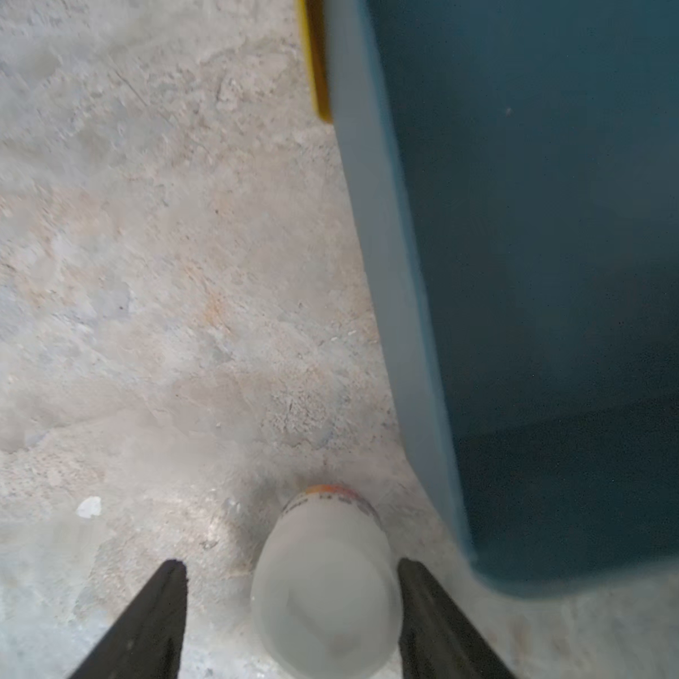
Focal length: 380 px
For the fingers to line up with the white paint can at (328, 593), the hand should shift 0.3 in to the right.
